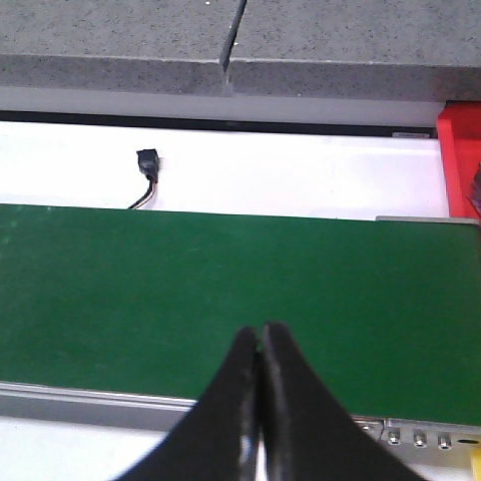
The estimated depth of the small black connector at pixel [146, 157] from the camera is 20.4 inches.
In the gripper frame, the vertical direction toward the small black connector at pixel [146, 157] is down.
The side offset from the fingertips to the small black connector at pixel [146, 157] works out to 4.9 inches to the left.
